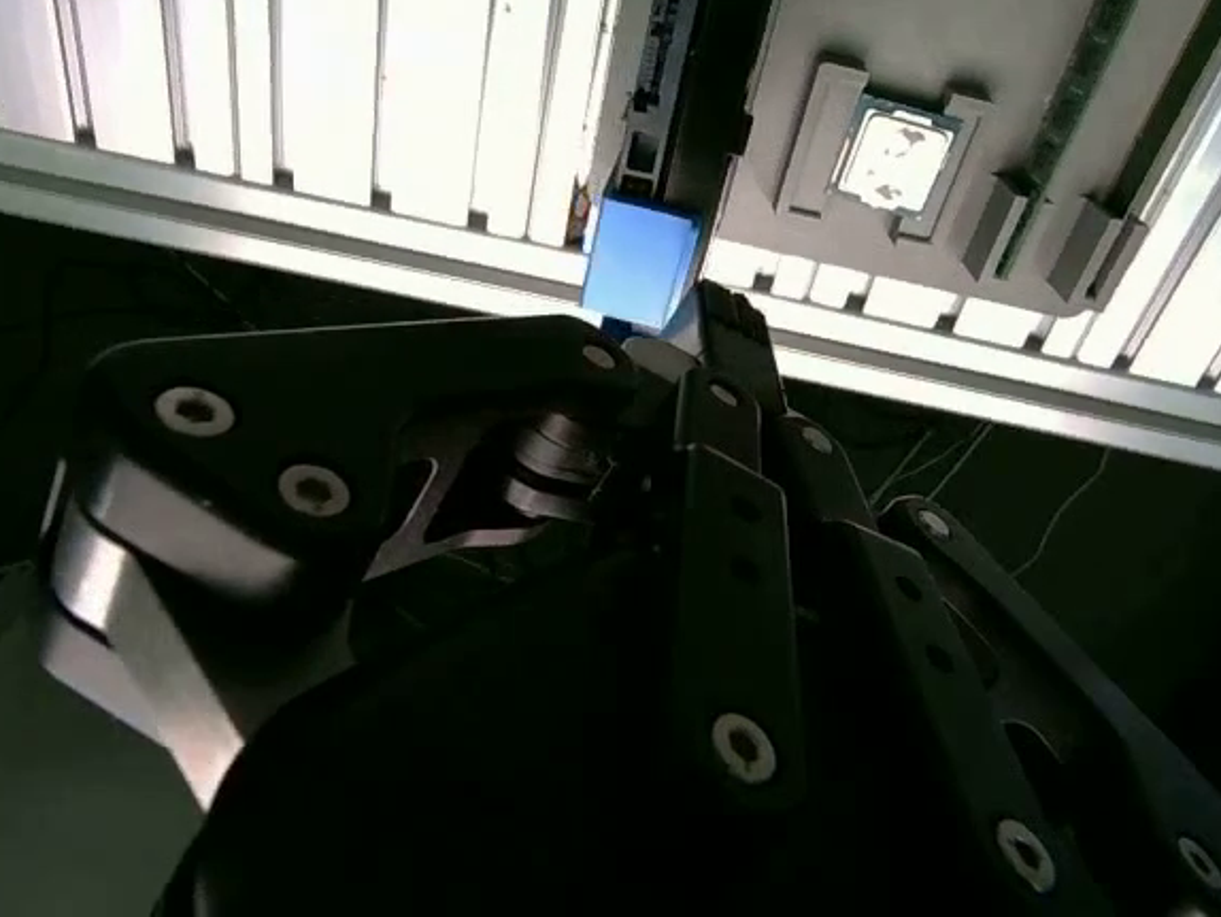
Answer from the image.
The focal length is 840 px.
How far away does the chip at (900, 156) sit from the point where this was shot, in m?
It's about 0.30 meters away.
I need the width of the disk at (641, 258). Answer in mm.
22 millimeters or so.
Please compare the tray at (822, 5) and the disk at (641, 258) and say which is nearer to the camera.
The disk is the nearer one.
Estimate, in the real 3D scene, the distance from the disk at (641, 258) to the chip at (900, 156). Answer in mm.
Roughly 164 millimeters.
